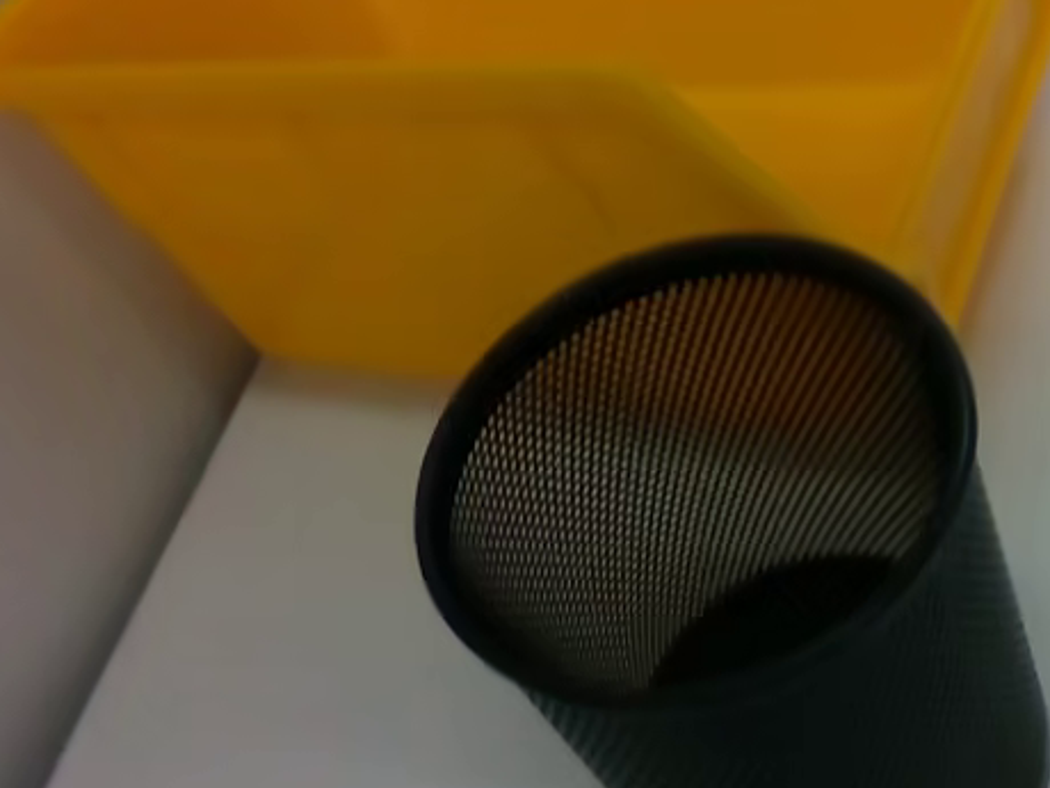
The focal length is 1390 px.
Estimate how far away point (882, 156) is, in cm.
37.1
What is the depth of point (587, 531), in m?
0.26
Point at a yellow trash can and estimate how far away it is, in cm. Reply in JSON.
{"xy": [389, 108], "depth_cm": 26.9}
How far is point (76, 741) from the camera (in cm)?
34.8
